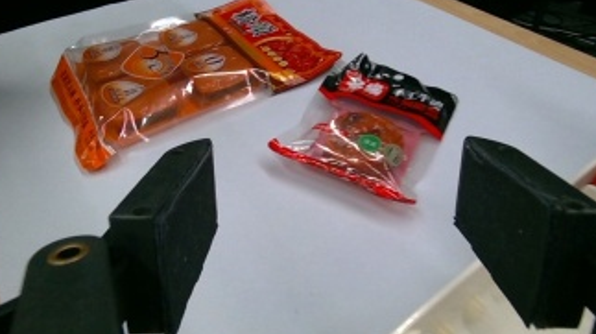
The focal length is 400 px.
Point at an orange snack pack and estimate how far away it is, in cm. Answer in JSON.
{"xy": [139, 80], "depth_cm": 36.8}
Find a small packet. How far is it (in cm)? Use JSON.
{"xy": [377, 111], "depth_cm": 33.6}
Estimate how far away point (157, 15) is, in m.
0.508
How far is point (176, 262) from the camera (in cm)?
7.2
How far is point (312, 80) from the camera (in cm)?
39.9
